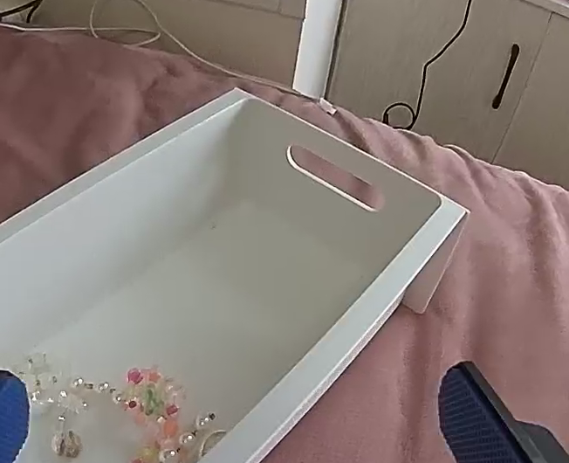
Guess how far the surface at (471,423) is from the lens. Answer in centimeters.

The depth is 10.3 cm.

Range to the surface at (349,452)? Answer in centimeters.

29.8 cm, roughly.

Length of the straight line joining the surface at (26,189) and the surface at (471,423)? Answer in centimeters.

About 40.3 cm apart.

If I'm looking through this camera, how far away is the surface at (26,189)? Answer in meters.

It's roughly 0.408 m from the lens.

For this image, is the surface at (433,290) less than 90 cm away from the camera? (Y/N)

Y

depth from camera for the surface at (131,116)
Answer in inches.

Approximately 19.1 in.

